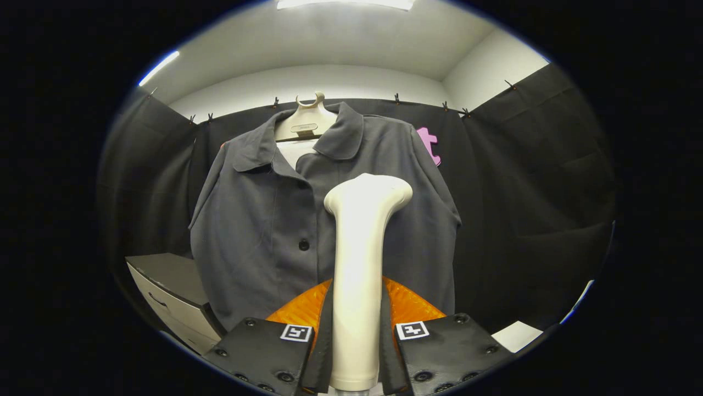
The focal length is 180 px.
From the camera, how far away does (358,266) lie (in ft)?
0.378

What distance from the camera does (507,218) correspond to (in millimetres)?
741

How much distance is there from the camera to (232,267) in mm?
224

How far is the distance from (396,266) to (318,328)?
181 millimetres

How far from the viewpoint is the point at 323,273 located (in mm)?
229

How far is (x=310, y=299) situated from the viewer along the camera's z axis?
0.102m

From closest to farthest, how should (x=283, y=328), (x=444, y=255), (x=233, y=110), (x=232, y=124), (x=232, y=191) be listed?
(x=283, y=328) < (x=444, y=255) < (x=232, y=191) < (x=232, y=124) < (x=233, y=110)

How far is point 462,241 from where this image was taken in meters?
0.909

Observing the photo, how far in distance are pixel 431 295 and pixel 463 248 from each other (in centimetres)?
89.9

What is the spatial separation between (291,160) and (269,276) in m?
0.208

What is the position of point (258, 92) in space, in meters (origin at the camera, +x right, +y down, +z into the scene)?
(-1.128, -1.501, 1.443)

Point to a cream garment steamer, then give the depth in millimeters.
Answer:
[360, 258], 119 millimeters

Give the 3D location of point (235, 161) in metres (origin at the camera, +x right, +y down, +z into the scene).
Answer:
(-0.217, -0.089, 0.262)

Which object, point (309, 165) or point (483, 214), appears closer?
point (309, 165)

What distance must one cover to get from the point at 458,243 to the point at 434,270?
2.851 ft

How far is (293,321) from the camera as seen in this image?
2.93 inches

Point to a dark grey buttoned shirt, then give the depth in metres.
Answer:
(263, 231), 0.239 metres

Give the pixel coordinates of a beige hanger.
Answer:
(306, 118)

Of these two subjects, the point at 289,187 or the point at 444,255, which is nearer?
the point at 444,255

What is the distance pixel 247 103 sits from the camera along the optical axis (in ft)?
4.617
